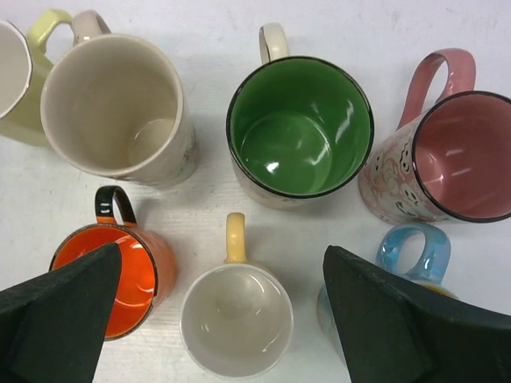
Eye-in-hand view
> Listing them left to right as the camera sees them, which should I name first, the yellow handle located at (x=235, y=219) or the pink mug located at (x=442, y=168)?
the yellow handle
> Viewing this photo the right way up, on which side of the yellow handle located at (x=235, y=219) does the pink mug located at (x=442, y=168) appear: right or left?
right
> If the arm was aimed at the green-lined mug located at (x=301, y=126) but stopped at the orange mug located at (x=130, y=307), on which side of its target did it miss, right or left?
left
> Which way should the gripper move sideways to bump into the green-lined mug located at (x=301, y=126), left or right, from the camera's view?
right
